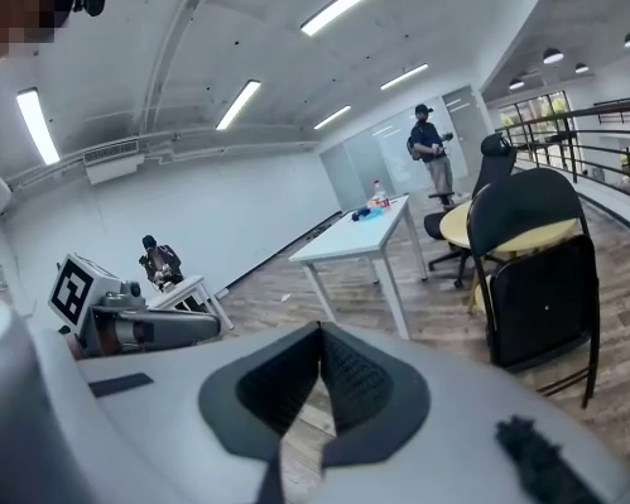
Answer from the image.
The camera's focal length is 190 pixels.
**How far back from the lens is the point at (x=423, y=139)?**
Somewhere near 2.33 metres.

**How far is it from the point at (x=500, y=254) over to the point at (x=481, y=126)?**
Roughly 4.60 metres.

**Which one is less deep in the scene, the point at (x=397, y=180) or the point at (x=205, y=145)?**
The point at (x=205, y=145), it seems.

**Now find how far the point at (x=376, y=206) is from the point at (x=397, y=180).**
They're about 4.72 metres apart.

